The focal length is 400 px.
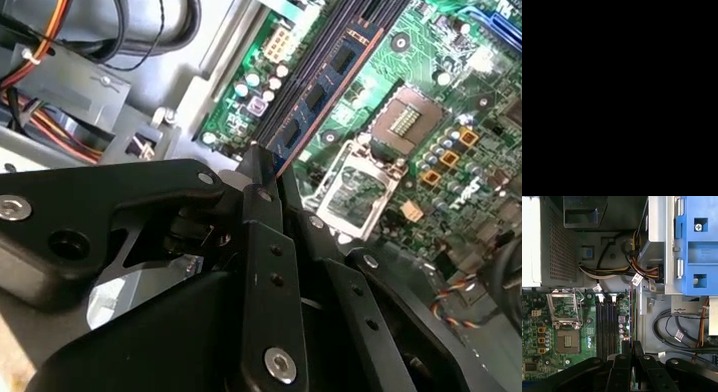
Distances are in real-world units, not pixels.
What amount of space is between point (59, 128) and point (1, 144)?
0.148 m

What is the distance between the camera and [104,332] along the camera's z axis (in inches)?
2.45

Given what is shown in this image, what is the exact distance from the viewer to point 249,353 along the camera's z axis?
6.2 cm

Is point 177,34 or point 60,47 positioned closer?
point 60,47

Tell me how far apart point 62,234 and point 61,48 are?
0.170 m

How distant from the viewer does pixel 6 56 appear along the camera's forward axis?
0.707ft

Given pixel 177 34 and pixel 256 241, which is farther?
pixel 177 34

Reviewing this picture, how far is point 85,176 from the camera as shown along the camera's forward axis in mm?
84

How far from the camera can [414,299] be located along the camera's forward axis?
0.107 m

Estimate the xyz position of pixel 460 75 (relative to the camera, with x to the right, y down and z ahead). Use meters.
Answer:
(0.132, -0.079, 0.262)

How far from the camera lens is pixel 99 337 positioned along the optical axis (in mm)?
61

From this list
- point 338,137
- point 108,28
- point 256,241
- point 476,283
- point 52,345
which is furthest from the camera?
point 476,283

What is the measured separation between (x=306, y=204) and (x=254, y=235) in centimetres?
21.1

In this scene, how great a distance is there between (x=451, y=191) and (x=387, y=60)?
11.9cm

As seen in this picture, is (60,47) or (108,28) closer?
(60,47)

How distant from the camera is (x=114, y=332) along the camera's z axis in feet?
0.206

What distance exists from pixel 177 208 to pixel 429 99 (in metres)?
0.226

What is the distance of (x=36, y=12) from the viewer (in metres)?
0.239

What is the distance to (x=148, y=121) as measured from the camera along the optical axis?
0.267m

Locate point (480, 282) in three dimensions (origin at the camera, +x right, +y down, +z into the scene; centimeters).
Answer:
(16.2, 6.3, 29.8)

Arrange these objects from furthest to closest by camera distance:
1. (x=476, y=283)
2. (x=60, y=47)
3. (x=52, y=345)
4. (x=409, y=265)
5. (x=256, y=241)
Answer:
(x=409, y=265), (x=476, y=283), (x=60, y=47), (x=256, y=241), (x=52, y=345)

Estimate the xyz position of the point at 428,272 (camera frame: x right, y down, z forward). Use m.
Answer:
(0.144, 0.066, 0.346)
